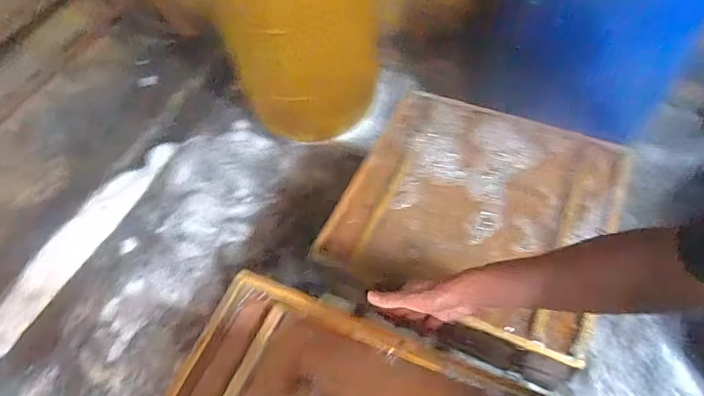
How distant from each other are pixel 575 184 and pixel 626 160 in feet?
0.450

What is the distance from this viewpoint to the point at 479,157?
1122mm

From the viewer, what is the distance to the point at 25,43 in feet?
7.693

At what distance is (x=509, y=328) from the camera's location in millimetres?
874

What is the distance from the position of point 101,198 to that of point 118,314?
2.444ft

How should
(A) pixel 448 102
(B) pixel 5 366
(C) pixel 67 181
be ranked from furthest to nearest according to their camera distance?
1. (C) pixel 67 181
2. (B) pixel 5 366
3. (A) pixel 448 102

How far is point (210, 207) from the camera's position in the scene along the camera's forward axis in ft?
6.564

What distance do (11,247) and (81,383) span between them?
0.977 metres

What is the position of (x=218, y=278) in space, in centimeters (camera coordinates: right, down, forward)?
(-47.8, 28.8, 168.2)

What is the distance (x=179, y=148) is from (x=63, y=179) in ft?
2.051

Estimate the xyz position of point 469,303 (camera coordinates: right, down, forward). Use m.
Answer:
(0.159, 0.142, 0.636)

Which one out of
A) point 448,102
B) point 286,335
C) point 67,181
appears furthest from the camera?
point 67,181

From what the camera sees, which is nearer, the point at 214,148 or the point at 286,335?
the point at 286,335

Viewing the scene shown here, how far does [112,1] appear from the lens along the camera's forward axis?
8.191ft

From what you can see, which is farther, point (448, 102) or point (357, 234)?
point (448, 102)

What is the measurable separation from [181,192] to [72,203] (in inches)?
27.64

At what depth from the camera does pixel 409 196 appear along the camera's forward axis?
1.069 m

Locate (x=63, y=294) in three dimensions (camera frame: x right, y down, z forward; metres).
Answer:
(-1.092, 0.365, 1.781)

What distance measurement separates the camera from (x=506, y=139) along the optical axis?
3.775ft

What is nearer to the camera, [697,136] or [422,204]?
[422,204]

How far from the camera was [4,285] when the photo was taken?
213.7cm

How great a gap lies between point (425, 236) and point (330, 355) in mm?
388

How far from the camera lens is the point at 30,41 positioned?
2367mm
